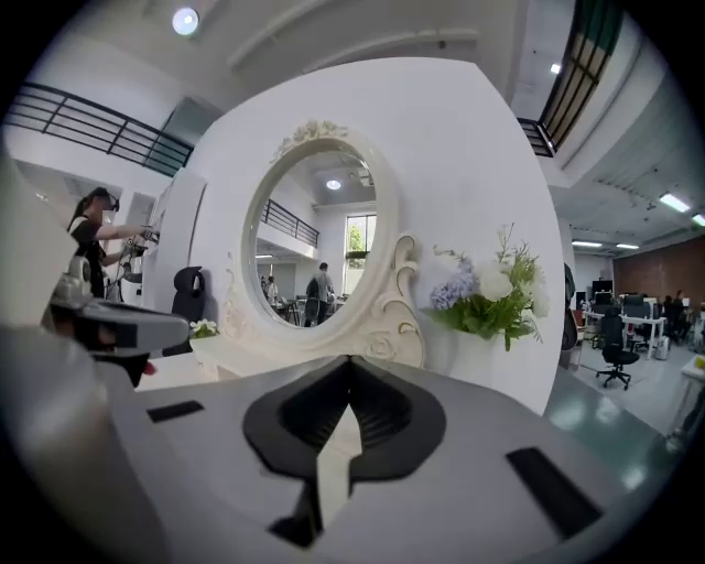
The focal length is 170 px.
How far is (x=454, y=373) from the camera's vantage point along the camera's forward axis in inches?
10.07

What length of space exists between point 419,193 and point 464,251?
164mm

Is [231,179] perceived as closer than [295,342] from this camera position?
No

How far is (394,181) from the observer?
33.7cm

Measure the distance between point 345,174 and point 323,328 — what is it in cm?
42.0

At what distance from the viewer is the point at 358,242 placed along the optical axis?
393 mm

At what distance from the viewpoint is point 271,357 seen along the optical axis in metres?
0.433

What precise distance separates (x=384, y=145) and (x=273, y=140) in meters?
0.583

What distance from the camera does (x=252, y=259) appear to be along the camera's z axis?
52.8 cm

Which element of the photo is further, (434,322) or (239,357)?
(239,357)

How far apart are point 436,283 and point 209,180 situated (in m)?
1.641

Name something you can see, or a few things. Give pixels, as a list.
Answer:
- mirror (314, 249)

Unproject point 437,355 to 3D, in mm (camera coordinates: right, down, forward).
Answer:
(171, 157, 292)

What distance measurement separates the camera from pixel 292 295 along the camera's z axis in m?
0.462

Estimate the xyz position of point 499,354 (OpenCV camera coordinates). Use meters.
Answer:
(0.257, 0.135, 0.217)

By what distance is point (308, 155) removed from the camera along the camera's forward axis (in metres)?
0.495

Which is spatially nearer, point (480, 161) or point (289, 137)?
point (480, 161)

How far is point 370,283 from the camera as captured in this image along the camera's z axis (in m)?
0.335
